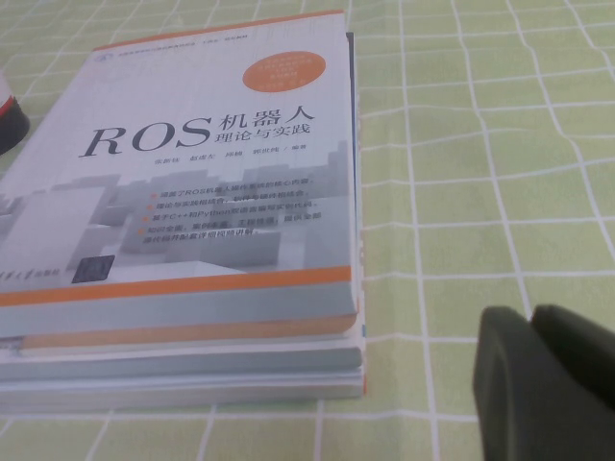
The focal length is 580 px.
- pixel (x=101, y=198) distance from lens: 27.8 centimetres.
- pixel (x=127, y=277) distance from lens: 23.3 centimetres.
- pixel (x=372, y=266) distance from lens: 29.4 centimetres.
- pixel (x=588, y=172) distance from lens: 32.0 centimetres.
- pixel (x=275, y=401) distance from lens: 24.7 centimetres.
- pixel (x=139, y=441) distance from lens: 24.5 centimetres.
